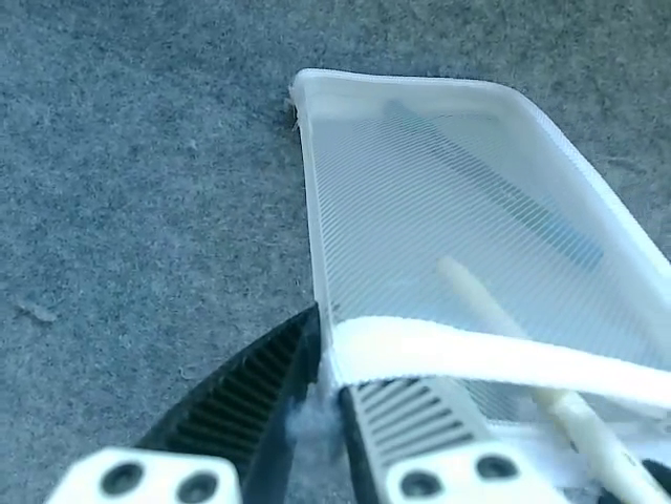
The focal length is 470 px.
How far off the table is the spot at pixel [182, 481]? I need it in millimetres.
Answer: Roughly 196 millimetres
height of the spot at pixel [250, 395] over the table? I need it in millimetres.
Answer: Roughly 170 millimetres
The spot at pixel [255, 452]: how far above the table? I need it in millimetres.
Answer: Roughly 184 millimetres
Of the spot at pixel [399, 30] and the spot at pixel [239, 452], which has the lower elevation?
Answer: The spot at pixel [399, 30]
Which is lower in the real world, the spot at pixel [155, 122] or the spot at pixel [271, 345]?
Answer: The spot at pixel [155, 122]
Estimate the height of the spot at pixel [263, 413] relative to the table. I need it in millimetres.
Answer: Roughly 173 millimetres
